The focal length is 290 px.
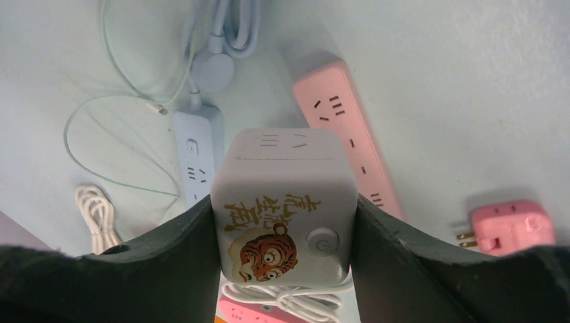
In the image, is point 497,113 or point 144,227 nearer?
point 497,113

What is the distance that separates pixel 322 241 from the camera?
0.361 feet

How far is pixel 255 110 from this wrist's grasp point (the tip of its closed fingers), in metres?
0.156

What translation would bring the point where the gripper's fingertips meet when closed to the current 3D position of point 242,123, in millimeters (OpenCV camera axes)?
(-45, -58, 150)

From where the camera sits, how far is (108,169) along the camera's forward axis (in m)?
0.409

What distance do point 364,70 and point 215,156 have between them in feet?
0.554

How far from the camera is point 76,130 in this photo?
0.384m

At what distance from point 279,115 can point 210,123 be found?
0.067 meters

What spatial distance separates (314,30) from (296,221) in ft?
0.585

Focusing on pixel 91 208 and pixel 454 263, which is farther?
pixel 91 208

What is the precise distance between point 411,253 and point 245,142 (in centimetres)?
8.7

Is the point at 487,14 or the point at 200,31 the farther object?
the point at 200,31

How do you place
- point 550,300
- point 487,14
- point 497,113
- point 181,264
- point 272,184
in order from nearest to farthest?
point 550,300, point 181,264, point 272,184, point 487,14, point 497,113

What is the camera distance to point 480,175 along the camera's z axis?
0.253m

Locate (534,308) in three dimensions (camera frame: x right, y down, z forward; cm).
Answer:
(3.3, 2.0, 3.8)

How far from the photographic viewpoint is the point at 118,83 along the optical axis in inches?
12.56

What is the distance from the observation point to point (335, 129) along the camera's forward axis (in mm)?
241

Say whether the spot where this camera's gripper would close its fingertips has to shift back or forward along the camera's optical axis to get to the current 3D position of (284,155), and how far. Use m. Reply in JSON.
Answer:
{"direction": "back", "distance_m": 0.028}

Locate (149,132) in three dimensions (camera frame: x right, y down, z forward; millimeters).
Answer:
(-165, -36, 346)

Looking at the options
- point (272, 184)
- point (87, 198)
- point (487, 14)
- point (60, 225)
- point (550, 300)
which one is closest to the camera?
point (550, 300)

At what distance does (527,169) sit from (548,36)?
4.13 inches

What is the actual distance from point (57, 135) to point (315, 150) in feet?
1.432

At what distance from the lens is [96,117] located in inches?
14.11

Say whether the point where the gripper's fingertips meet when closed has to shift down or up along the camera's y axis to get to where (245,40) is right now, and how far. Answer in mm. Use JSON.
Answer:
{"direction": "up", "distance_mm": 115}

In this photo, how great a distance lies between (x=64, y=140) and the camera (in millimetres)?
402

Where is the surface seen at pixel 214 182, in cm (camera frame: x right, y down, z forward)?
(-2.7, 0.7, 10.7)

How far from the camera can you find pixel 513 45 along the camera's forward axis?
0.648 ft
